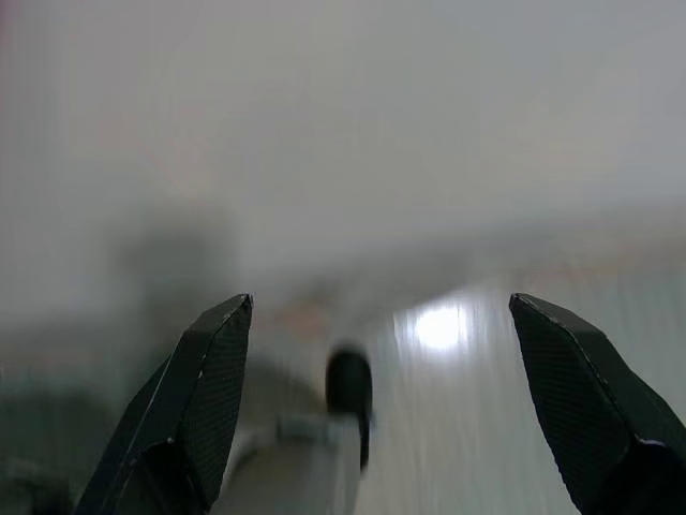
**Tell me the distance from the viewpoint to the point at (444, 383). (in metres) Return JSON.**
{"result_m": 0.623}

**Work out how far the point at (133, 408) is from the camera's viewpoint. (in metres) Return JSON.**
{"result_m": 0.071}

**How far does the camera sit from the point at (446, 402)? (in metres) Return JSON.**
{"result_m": 0.625}

